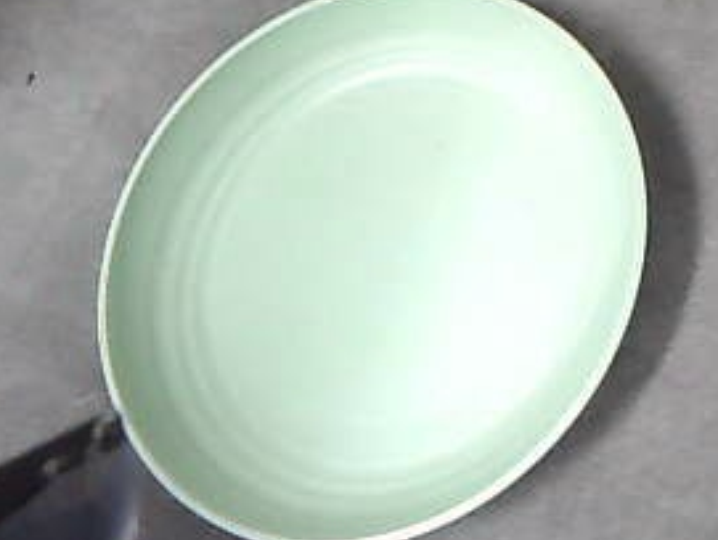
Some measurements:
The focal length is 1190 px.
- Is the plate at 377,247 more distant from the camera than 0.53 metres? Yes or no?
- No
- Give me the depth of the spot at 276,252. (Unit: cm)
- 43.8 centimetres
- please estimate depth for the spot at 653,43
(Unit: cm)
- 40.1 centimetres
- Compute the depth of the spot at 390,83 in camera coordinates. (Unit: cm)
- 43.7 centimetres
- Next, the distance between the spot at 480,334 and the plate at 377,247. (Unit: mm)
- 52 millimetres
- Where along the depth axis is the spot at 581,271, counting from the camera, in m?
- 0.381 metres
